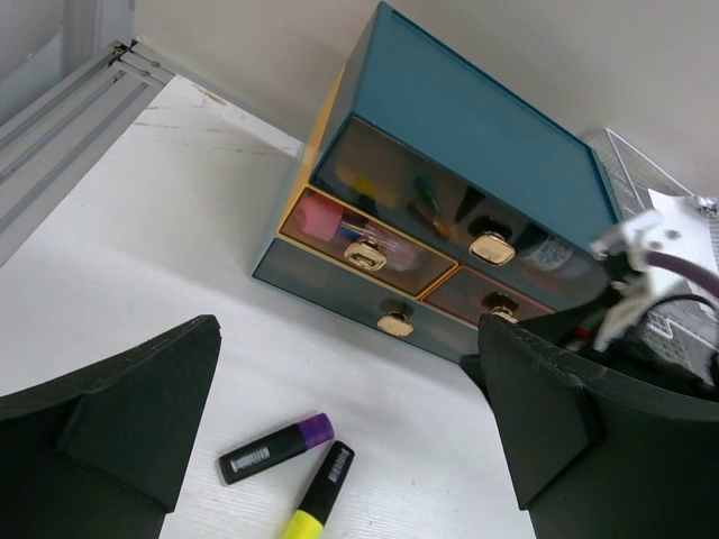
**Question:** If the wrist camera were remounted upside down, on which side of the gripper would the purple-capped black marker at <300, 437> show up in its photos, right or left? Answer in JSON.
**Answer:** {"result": "right"}

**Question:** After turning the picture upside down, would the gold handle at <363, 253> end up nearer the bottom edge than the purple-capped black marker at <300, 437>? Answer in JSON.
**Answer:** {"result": "yes"}

